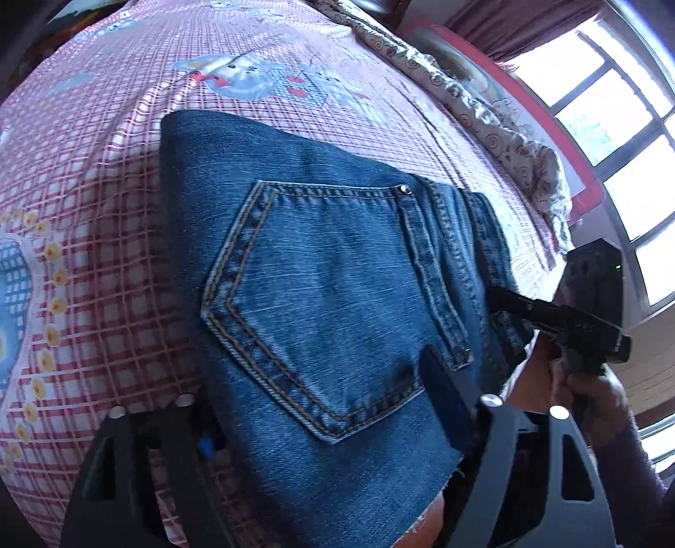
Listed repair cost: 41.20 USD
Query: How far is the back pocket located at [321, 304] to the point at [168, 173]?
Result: 8.5 cm
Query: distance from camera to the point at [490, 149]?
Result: 59.7 cm
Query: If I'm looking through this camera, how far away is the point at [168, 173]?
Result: 8.5 cm
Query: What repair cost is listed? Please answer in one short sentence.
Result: The listed repair cost is 41.20 USD.
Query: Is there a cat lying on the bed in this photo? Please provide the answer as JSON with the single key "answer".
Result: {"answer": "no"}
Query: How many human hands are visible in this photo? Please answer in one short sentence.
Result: One human hand is visible.
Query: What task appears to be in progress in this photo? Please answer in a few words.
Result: Folding or handling a denim garment.
